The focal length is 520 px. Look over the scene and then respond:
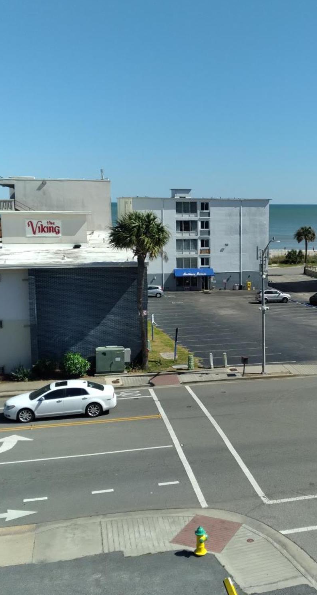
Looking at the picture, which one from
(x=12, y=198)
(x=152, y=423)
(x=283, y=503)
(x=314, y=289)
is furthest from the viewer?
(x=314, y=289)

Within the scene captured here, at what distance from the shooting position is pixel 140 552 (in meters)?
11.4

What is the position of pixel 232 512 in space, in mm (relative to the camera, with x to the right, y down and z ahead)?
(1847, 5377, 13065)

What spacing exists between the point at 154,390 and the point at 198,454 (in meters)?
7.64

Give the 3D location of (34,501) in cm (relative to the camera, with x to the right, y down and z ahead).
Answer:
(-328, 541, 1376)

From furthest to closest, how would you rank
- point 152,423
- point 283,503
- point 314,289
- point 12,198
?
point 314,289 → point 12,198 → point 152,423 → point 283,503

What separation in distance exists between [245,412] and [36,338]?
11315mm

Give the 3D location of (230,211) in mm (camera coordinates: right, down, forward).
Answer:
(9014, -10799, 64596)

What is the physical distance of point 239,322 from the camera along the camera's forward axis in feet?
137

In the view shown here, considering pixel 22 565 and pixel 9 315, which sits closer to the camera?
pixel 22 565

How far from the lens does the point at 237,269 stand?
216 ft

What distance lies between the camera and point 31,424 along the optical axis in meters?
19.7

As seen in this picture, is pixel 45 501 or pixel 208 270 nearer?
pixel 45 501

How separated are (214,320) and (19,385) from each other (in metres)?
21.7

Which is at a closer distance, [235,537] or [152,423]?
[235,537]

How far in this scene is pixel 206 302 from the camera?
53.6m

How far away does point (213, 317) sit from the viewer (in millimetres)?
44531

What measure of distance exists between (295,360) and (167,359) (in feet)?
23.7

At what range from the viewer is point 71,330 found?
2664 cm

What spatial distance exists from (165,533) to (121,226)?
15798 mm

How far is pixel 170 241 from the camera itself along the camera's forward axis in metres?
63.0

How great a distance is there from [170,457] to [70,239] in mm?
21195

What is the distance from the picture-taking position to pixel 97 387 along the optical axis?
68.3ft
